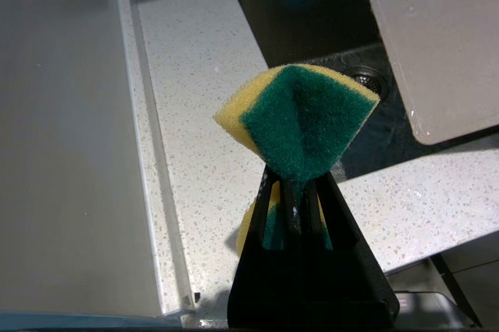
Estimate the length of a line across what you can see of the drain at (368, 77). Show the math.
Actual span ≈ 9.5 cm
Edges: (353, 67), (387, 91)
Apparent span = √((387 − 353)² + (91 − 67)²) = 42 px
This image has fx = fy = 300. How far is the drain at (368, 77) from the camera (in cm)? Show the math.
Distance from the camera = focal length × actual span / apparent span = 300 × 9.5 / 42 = 67.9 cm
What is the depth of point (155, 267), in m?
0.251
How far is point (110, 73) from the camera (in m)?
0.308
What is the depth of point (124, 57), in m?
0.353
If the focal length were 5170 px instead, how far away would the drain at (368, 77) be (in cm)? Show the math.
Distance from the camera = focal length × actual span / apparent span = 5170 × 9.5 / 42 = 1169.4 cm
